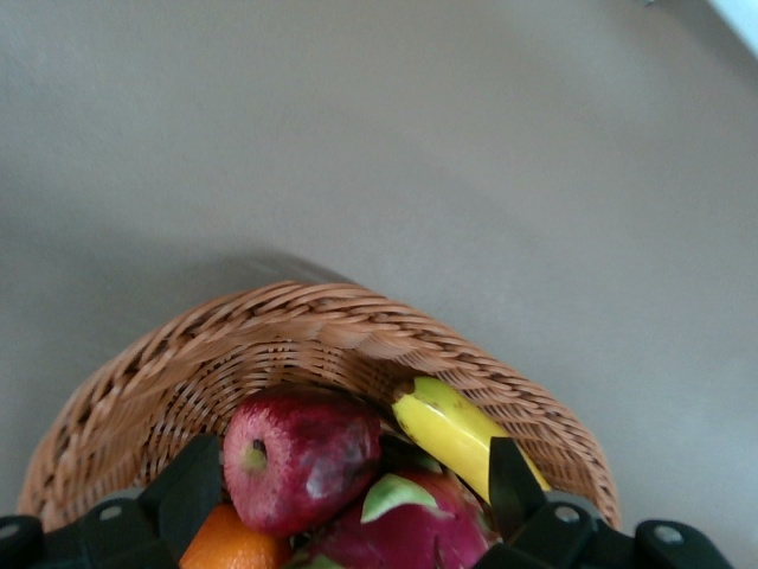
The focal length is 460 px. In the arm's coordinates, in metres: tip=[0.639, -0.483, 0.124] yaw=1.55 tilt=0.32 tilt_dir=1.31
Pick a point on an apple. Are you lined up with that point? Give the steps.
Apple: pixel (301, 443)
Going straight down, the gripper lands at: (315, 385)
Offset right in the picture ≈ -0.013 m
Offset up in the picture ≈ -0.016 m
Picture right, in the arm's axes = (cos(yaw), sin(yaw)) = (cos(1.55), sin(1.55)) = (0.021, 1.000)
Picture up, in the arm's axes = (-sin(yaw), cos(yaw)) = (-1.000, 0.021)
Move = offset right · picture right + offset up · picture up = -0.013 · (0.021, 1.000) + (-0.016) · (-1.000, 0.021) = (0.016, -0.013) m
New position = tip + move = (0.639, -0.483) + (0.016, -0.013) = (0.655, -0.496) m
Length of the move = √(0.016² + (-0.013)²) = 0.021 m
Lined up (within 0.02 m)? 0.021 ≥ 0.02, so no
